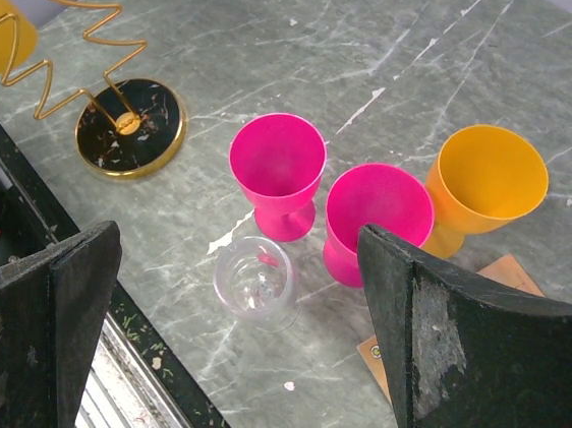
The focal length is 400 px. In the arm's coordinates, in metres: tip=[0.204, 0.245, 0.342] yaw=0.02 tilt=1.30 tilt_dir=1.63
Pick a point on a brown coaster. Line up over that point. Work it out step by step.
Brown coaster: at (505, 270)
Going straight down, the gripper lands at: (289, 313)
Gap right in the image ≈ 0.236 m
Gap up in the image ≈ 0.041 m
Image right, in the arm's axes = (cos(yaw), sin(yaw)) = (cos(0.02), sin(0.02)) = (1.000, 0.020)
Image up, in the arm's axes = (-sin(yaw), cos(yaw)) = (-0.020, 1.000)
Move = gap right × image right + gap up × image up = 0.236 × (1.000, 0.020) + 0.041 × (-0.020, 1.000) = (0.235, 0.046) m
Goal = tip + move = (0.204, 0.245) + (0.235, 0.046) = (0.439, 0.291) m
Length of the move = √(0.235² + 0.046²) = 0.239 m
Lined up already (within 0.02 m)? 0.239 ≥ 0.02, so no
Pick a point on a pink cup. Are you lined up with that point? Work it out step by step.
Pink cup: at (381, 194)
Going straight down, the gripper lands at: (289, 313)
Gap right in the image ≈ 0.091 m
Gap up in the image ≈ 0.091 m
Image right, in the arm's axes = (cos(yaw), sin(yaw)) = (cos(0.02), sin(0.02)) = (1.000, 0.020)
Image up, in the arm's axes = (-sin(yaw), cos(yaw)) = (-0.020, 1.000)
Move = gap right × image right + gap up × image up = 0.091 × (1.000, 0.020) + 0.091 × (-0.020, 1.000) = (0.089, 0.093) m
Goal = tip + move = (0.204, 0.245) + (0.089, 0.093) = (0.293, 0.338) m
Length of the move = √(0.089² + 0.093²) = 0.129 m
Lined up (within 0.02 m)? 0.129 ≥ 0.02, so no
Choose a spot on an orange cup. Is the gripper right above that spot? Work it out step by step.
Orange cup: at (487, 181)
Going straight down, the gripper lands at: (289, 313)
Gap right in the image ≈ 0.196 m
Gap up in the image ≈ 0.108 m
Image right, in the arm's axes = (cos(yaw), sin(yaw)) = (cos(0.02), sin(0.02)) = (1.000, 0.020)
Image up, in the arm's axes = (-sin(yaw), cos(yaw)) = (-0.020, 1.000)
Move = gap right × image right + gap up × image up = 0.196 × (1.000, 0.020) + 0.108 × (-0.020, 1.000) = (0.194, 0.112) m
Goal = tip + move = (0.204, 0.245) + (0.194, 0.112) = (0.398, 0.357) m
Length of the move = √(0.194² + 0.112²) = 0.224 m
Lined up (within 0.02 m)? 0.224 ≥ 0.02, so no
